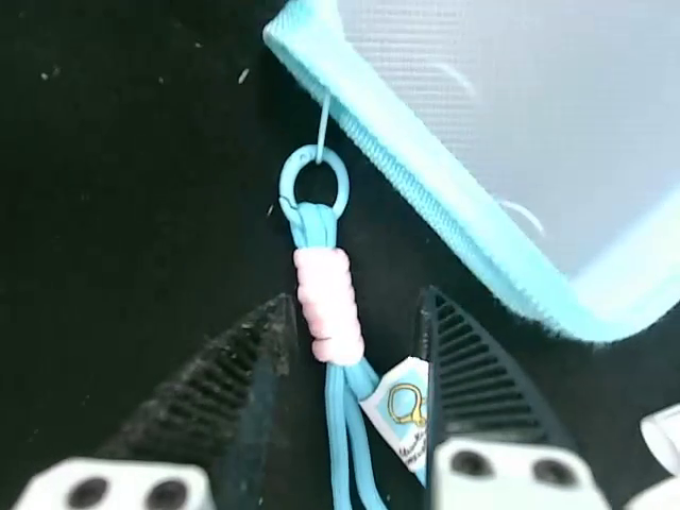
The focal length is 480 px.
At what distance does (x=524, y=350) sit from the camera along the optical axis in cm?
15.6

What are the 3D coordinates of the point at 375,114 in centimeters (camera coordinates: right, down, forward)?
(1.0, -3.4, 12.1)

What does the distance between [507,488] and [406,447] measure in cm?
8.1

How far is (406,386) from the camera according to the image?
0.146 meters

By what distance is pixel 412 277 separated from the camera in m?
0.148

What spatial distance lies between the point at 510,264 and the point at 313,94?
0.070 metres

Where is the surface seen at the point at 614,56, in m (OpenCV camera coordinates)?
(0.081, -0.056, 0.139)

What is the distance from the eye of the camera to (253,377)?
102 millimetres

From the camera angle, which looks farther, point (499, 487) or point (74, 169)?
point (74, 169)

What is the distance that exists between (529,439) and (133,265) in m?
0.112

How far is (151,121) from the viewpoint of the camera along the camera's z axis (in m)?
0.132

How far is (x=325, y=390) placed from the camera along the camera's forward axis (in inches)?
5.95

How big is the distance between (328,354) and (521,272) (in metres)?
0.058

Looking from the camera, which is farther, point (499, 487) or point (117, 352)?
point (117, 352)

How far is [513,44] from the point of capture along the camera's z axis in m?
0.135

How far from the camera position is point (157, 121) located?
0.133 metres

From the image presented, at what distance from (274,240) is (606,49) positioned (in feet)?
0.362

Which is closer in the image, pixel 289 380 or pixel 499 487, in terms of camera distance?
pixel 499 487

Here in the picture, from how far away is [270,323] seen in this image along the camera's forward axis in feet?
0.388

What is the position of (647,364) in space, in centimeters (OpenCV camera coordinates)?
(10.5, 3.9, 16.2)

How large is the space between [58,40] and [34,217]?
0.048 metres
